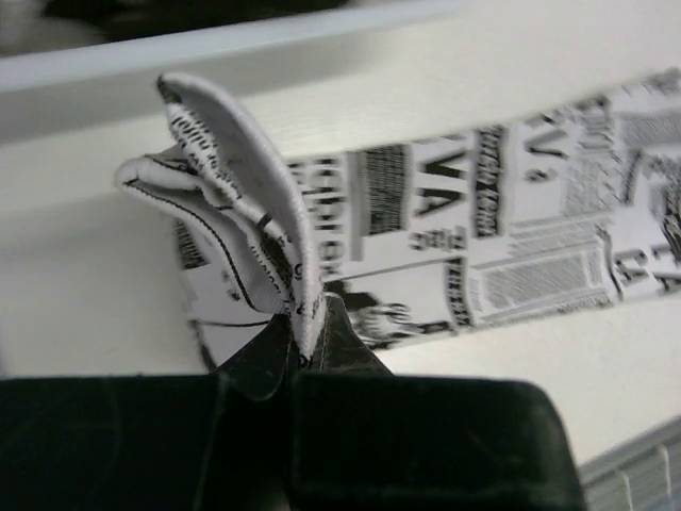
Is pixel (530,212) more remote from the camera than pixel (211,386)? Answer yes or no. yes
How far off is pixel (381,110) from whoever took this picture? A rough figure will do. The camera is 35 cm from pixel (381,110).
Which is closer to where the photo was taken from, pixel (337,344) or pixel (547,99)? Pretty sure it's pixel (337,344).
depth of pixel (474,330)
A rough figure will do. Estimated at 41 cm.
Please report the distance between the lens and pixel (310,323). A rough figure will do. The depth is 11 cm.
